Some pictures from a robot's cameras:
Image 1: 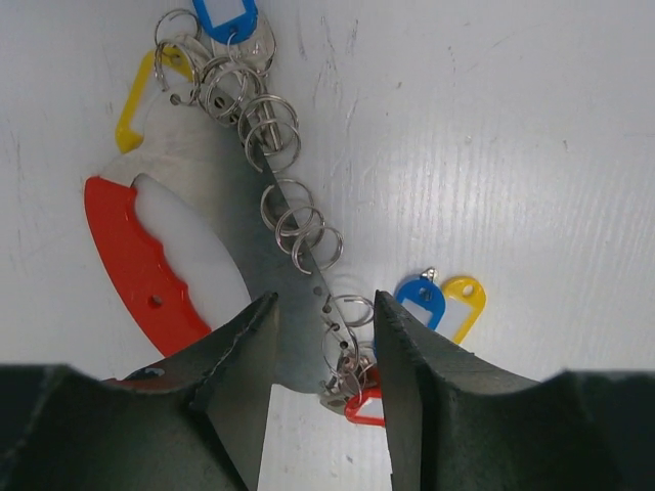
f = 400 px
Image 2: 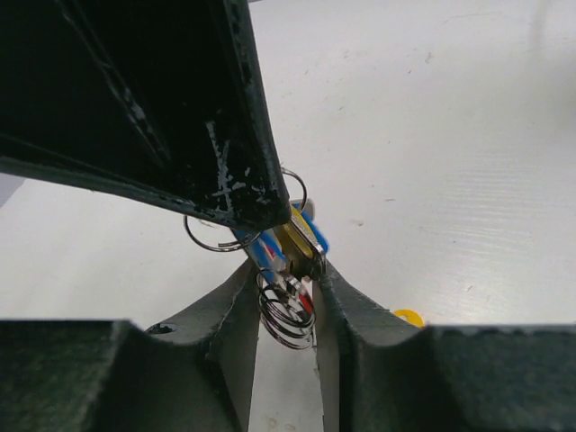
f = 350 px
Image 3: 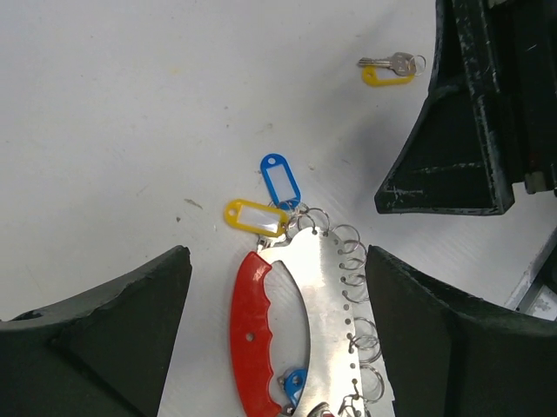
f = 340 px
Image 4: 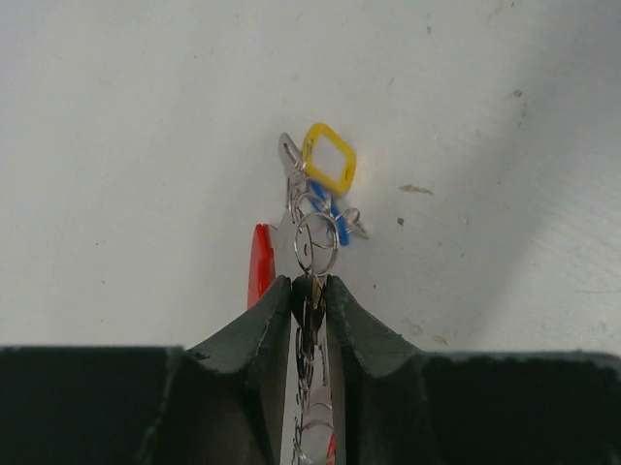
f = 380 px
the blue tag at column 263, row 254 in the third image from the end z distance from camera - 11.9 centimeters.
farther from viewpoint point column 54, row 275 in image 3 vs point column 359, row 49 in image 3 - Point column 359, row 49 in image 3.
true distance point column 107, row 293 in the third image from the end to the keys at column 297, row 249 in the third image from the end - 26.6 centimeters.
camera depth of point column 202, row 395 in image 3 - 23.2 centimeters.
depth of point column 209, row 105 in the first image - 16.1 centimeters.
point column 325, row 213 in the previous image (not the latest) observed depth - 26.8 centimeters.
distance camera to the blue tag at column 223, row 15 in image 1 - 15.1 centimeters.
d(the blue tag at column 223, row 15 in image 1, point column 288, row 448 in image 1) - 20.6 centimeters.
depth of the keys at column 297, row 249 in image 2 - 12.9 centimeters.
